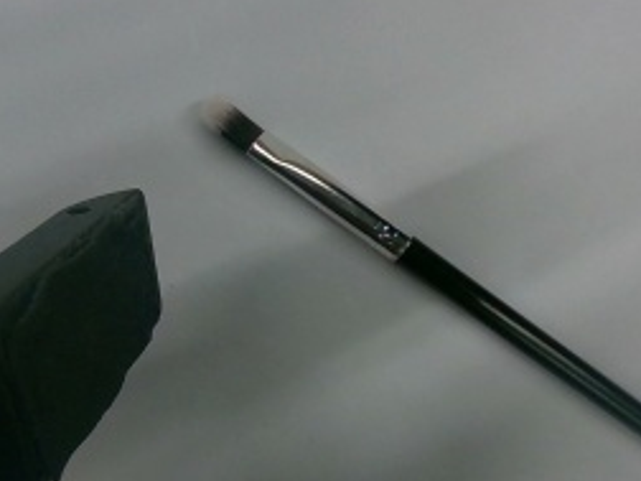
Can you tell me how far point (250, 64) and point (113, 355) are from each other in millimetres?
79

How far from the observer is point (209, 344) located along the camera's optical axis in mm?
128

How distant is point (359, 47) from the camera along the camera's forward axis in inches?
5.35

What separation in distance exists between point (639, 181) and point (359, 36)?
0.086 meters

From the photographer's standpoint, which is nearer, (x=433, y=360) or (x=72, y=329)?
(x=72, y=329)

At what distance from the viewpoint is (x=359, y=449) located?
0.433 ft

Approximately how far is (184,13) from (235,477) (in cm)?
10.7

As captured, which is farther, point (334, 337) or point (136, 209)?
point (334, 337)

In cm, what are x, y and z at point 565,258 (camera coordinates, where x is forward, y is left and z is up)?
(14.1, -6.5, -0.5)

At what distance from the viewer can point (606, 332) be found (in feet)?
0.466

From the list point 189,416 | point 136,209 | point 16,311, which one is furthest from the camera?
point 189,416

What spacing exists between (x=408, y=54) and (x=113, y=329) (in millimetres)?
97

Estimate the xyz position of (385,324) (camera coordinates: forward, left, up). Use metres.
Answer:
(0.134, -0.016, -0.020)

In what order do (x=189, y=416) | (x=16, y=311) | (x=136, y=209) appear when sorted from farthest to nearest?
(x=189, y=416) > (x=136, y=209) > (x=16, y=311)

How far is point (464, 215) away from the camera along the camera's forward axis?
0.452 feet

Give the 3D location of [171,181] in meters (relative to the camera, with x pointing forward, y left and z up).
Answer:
(0.129, 0.033, 0.013)

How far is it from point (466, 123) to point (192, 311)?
0.082m

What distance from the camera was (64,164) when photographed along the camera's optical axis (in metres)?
0.126

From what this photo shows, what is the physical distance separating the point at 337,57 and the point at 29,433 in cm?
10.3

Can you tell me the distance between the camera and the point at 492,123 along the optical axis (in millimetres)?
140

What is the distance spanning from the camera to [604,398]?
13.8 centimetres

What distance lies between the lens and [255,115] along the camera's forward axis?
0.433 ft
